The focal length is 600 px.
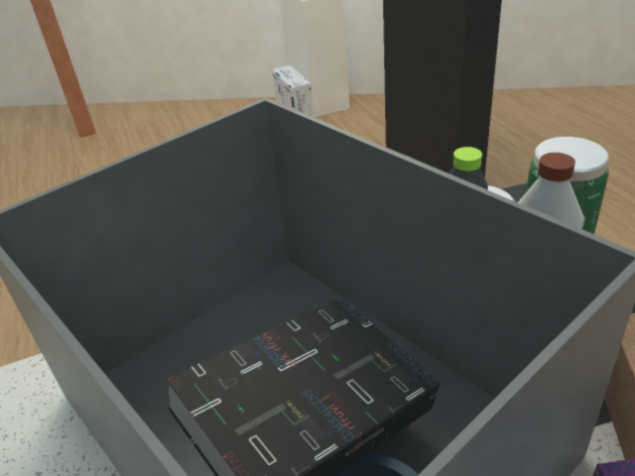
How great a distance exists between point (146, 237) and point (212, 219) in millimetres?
77

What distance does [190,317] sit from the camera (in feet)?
2.223

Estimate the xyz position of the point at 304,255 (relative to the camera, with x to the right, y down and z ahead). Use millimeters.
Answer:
(-16, 21, 716)

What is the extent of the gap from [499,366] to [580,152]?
257mm

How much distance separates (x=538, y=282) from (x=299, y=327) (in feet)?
0.678

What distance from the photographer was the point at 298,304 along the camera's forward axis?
27.04 inches

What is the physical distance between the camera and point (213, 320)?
678mm

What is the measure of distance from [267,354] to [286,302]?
191 mm

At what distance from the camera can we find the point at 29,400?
2.014 feet

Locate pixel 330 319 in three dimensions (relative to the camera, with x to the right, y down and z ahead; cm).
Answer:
(1.2, 7.5, 54.5)

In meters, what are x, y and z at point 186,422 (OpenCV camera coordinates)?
(-0.103, 0.145, 0.467)

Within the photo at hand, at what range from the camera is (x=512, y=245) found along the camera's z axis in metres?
0.454

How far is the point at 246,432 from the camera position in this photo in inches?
17.18

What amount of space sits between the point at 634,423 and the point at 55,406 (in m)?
0.537

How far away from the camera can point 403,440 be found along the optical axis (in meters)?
0.533

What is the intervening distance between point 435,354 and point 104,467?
0.330 m

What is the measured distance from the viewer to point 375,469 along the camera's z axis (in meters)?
0.469

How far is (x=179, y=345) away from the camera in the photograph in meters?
0.652
